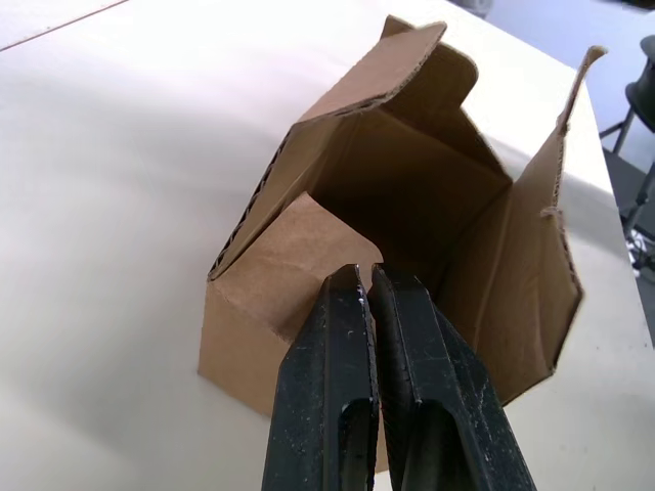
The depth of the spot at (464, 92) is 15 cm.
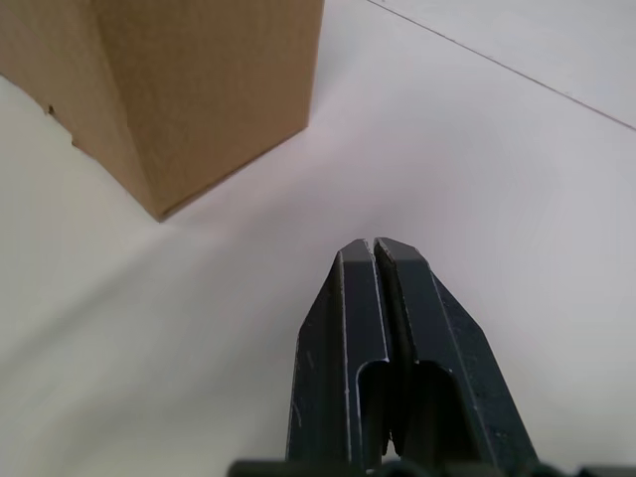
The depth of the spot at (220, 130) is 13 cm.
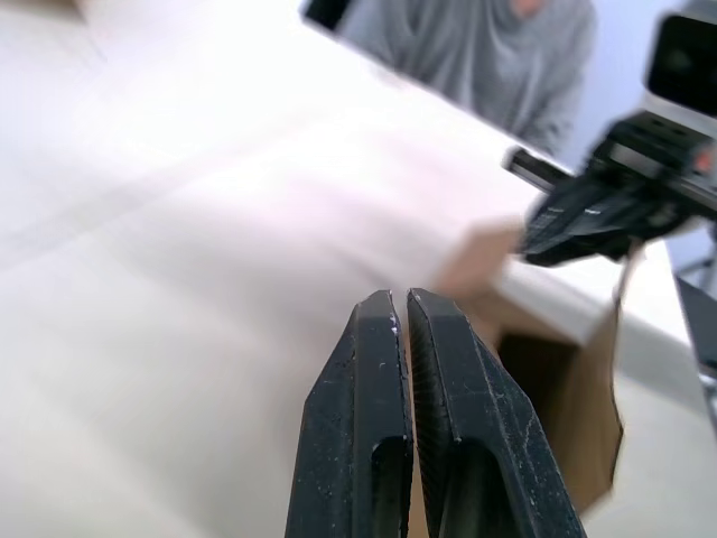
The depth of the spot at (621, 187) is 19 cm.
